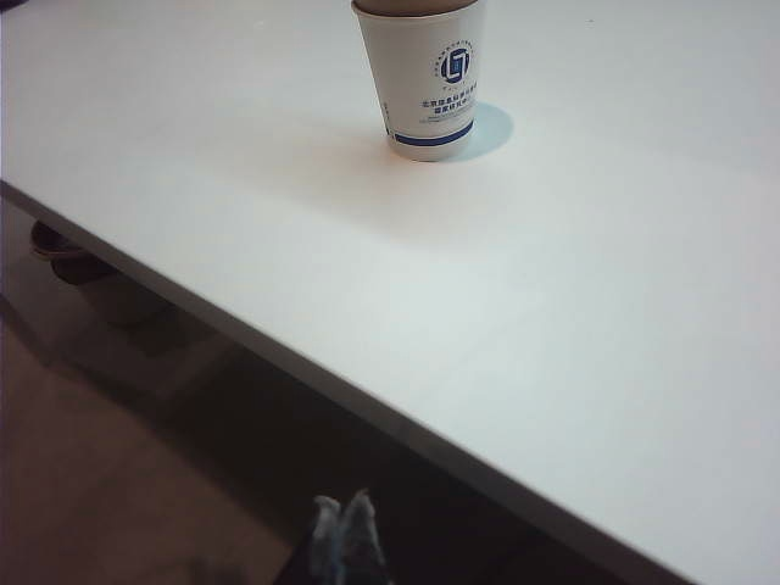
Measured sideways from the fingers, the position of the round blue logo located at (x=457, y=63) is 0.036 m right.
The approach depth from the fingertips to the round blue logo located at (x=457, y=63) is about 0.255 m.
To line up on the round blue logo located at (x=457, y=63), the camera view shows the gripper should go up.
